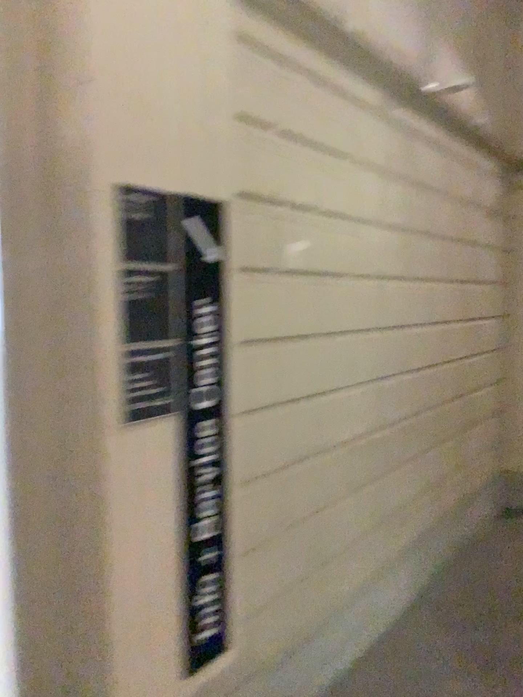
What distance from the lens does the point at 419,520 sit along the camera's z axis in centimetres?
373

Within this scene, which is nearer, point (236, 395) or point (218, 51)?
point (218, 51)

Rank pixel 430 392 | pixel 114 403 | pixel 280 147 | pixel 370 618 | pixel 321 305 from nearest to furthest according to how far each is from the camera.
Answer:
pixel 114 403 < pixel 280 147 < pixel 321 305 < pixel 370 618 < pixel 430 392

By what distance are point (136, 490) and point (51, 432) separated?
28 centimetres

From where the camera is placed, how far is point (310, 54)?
8.09 feet

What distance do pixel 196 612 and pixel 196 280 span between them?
1044 millimetres

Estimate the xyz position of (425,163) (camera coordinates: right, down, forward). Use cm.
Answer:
(97, -109, 345)

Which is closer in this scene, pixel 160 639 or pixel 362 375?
pixel 160 639

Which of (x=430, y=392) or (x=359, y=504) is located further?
(x=430, y=392)

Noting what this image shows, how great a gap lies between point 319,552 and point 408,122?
2348mm

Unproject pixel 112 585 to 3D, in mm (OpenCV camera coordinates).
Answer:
(-411, 652, 1583)

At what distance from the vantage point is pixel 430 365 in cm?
368

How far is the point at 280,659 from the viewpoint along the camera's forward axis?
2521mm

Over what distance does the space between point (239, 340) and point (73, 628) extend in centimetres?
108

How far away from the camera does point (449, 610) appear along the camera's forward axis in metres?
3.55

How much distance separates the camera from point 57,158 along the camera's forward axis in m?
1.53

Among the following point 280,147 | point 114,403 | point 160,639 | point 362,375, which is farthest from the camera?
point 362,375

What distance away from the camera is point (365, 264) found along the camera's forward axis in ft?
9.66

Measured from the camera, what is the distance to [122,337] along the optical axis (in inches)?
61.6

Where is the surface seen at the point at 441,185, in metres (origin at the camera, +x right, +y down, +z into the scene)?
(1.13, -1.02, 3.66)

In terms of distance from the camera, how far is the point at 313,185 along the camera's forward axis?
100 inches

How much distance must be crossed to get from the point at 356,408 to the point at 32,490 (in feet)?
5.78

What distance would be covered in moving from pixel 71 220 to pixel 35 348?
36cm
